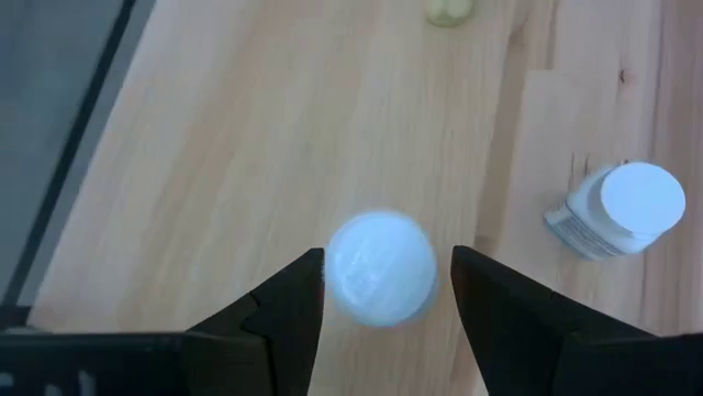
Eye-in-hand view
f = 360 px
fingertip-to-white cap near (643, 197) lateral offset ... 0.14 m to the right.
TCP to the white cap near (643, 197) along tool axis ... 0.08 m.
